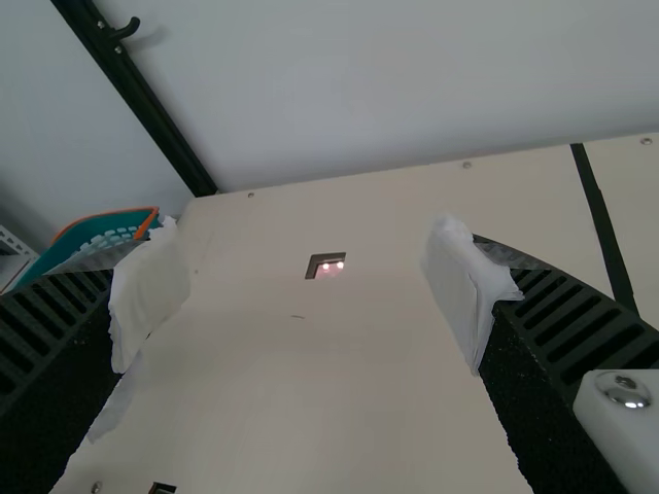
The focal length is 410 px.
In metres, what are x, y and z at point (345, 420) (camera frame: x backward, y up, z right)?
(-0.476, -0.206, 0.018)

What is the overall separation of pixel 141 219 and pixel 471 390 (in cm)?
77.7

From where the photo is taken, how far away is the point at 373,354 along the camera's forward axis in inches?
20.45

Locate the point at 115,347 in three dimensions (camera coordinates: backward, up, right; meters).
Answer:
(-0.090, -0.023, -0.048)

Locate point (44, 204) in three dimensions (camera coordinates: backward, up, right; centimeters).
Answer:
(-111.0, 11.7, -79.3)

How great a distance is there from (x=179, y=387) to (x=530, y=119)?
70.6 centimetres

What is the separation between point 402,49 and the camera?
642mm

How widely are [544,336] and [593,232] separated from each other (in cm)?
54.1

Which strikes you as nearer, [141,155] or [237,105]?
[237,105]

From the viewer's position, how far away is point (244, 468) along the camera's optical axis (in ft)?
1.562

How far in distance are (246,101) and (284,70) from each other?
10.4 centimetres

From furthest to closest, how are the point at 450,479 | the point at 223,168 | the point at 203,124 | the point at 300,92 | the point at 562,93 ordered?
the point at 223,168
the point at 203,124
the point at 300,92
the point at 562,93
the point at 450,479

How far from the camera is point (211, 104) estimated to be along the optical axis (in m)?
0.786

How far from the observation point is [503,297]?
0.086m

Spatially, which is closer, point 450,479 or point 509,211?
point 450,479

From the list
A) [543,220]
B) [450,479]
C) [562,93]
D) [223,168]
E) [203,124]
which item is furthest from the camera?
[223,168]

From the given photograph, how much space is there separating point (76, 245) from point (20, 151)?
28.3 centimetres

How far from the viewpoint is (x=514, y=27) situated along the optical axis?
1.923 ft

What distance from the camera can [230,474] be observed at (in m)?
0.477

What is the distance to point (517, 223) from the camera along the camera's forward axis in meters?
0.573

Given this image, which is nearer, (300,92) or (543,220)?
(543,220)

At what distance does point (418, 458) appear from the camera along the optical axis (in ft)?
1.388

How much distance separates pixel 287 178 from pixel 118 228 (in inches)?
16.68
